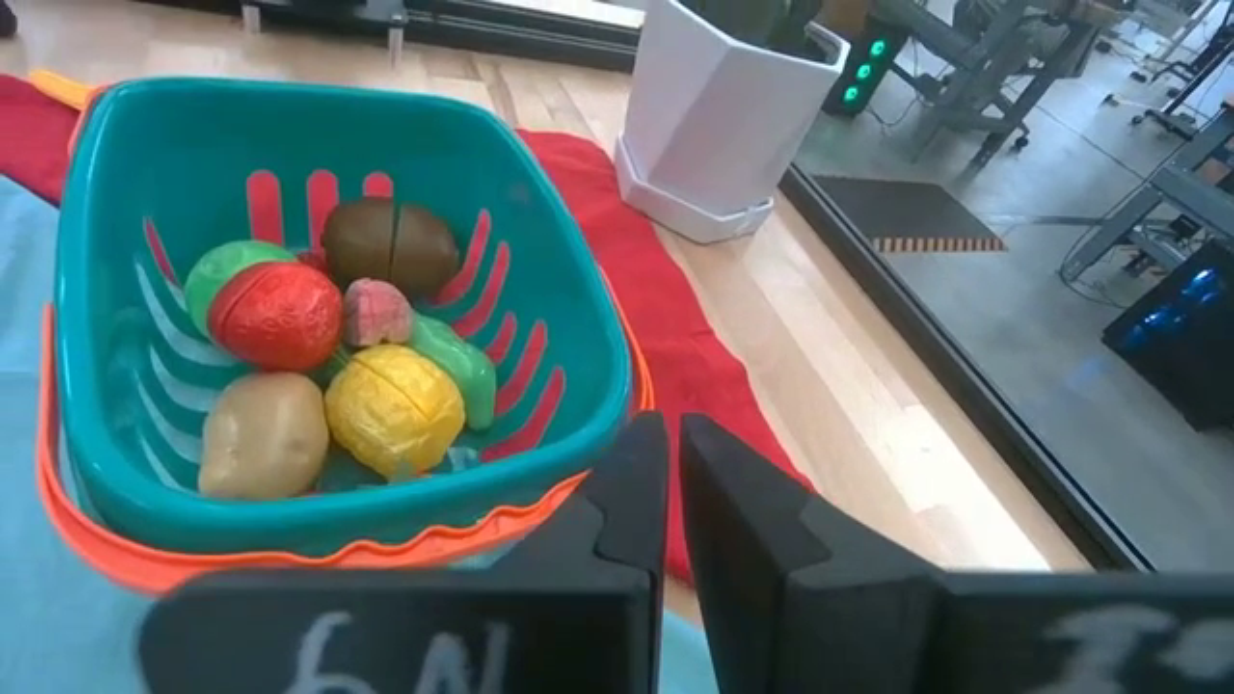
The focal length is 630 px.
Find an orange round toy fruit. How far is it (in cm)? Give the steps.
Position in the image: (276, 307)
Endpoints: (275, 263), (275, 369)
Span in the image = 369 - 263 = 106 px
Actual span ≈ 4.1 cm
Distance from the camera = focal length * actual span / span in the image = 630 * 4.1 / 106 = 24.4 cm
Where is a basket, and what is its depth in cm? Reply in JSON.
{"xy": [220, 160], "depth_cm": 28.3}
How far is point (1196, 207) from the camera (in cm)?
273.5
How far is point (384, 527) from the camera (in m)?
0.17
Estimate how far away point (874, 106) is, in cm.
375.6
